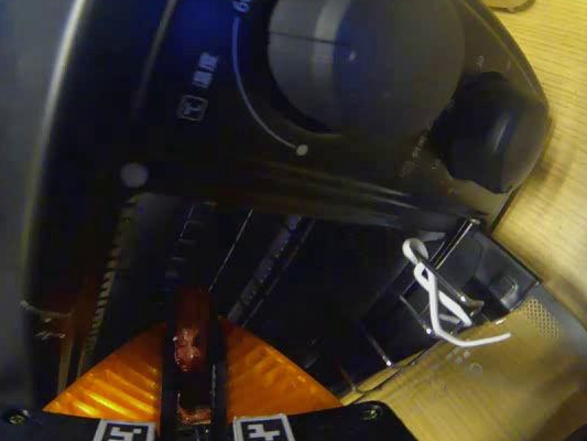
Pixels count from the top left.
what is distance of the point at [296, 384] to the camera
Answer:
The depth is 9.8 centimeters.
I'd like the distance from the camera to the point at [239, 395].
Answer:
9.2 centimeters from the camera.
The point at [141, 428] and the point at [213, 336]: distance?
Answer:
5.6 centimeters
